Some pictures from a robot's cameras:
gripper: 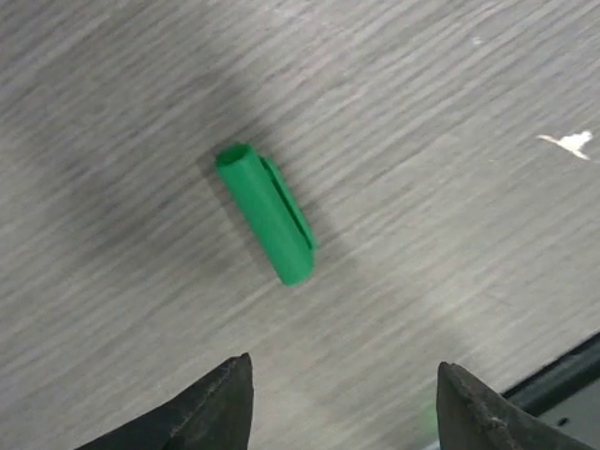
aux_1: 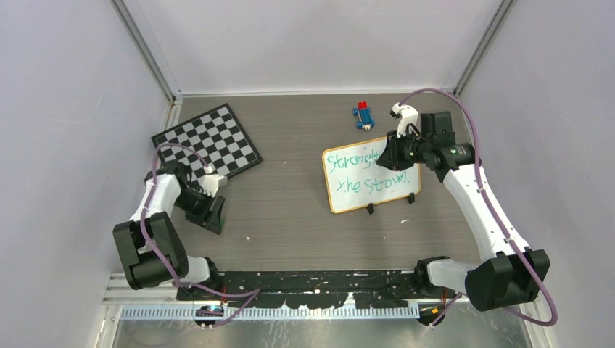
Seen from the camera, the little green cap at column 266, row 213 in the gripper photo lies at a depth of 152 mm.
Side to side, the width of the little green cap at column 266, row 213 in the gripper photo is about 15 mm.
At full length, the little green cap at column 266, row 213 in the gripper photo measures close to 43 mm.
